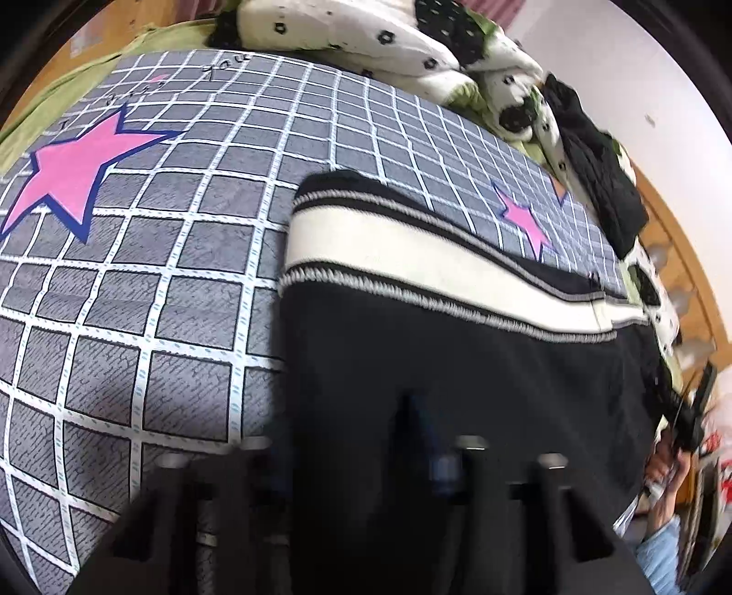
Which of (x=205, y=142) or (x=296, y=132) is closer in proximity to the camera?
(x=205, y=142)

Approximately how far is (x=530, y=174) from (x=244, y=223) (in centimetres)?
51.9

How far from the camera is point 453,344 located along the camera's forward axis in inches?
5.00

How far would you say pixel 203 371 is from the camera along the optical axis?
0.325 feet

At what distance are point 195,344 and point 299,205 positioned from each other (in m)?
0.074

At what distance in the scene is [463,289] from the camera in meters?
0.127

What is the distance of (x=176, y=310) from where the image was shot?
105mm

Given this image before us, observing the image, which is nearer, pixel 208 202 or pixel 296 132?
pixel 208 202

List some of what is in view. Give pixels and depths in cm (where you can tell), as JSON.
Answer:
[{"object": "black garment", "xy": [594, 169]}, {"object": "grey checked sheet", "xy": [160, 298], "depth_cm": 10.4}]

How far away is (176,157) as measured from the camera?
0.140 m

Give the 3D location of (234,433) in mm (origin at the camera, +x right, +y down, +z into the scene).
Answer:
(-48, 44, 94)

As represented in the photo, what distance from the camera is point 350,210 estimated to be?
11.1cm

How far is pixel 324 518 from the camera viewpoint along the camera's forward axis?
8.0cm

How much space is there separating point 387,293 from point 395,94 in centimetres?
37.9

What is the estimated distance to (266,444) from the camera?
8.0 centimetres

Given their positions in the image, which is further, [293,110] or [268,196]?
[293,110]

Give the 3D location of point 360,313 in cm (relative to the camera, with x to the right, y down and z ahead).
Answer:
(0.0, -0.2, 10.7)

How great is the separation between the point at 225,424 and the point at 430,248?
0.113m
